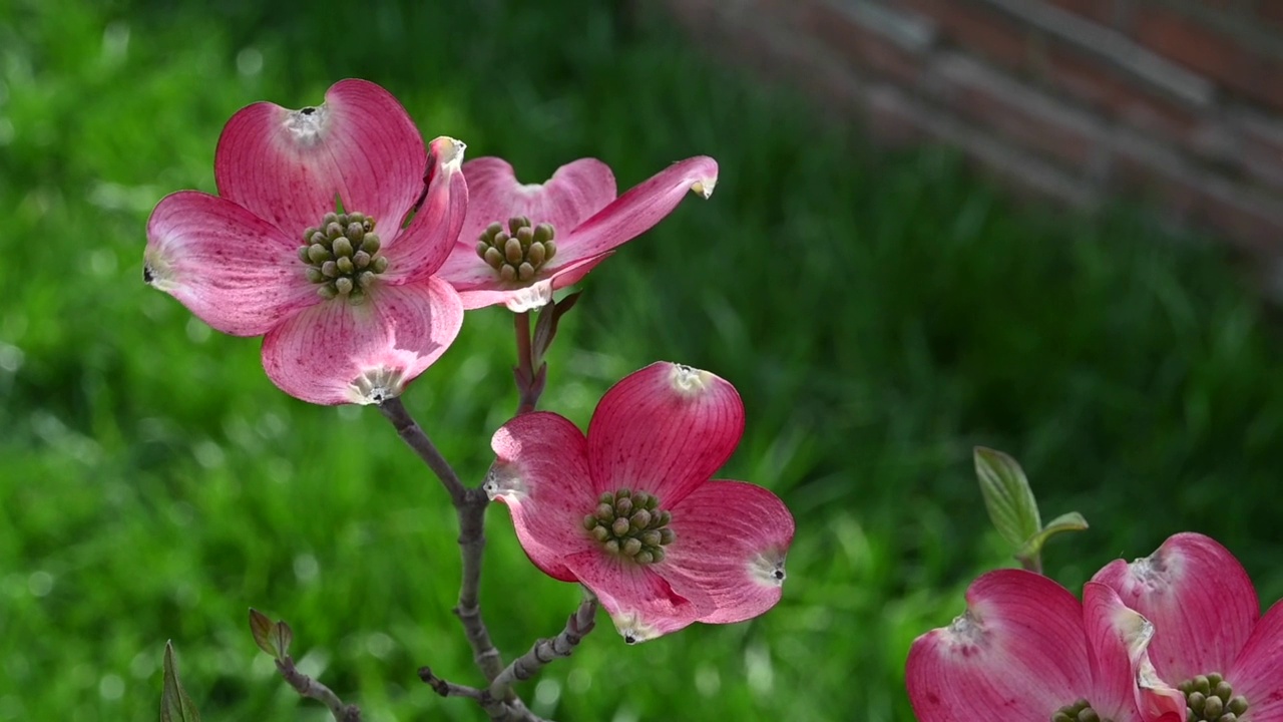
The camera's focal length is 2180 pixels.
1. Can you tell how far the brown twig at pixel (548, 648) is from the camera?
The depth is 0.524 m.
2. Along the viewing direction, how far away is the surface at (531, 441)?
I'd estimate 0.503 m.
3. Estimate the true distance between the thin branch at pixel (468, 535) and the pink flower with dark center at pixel (321, 247).
About 0.079 m, straight-line.
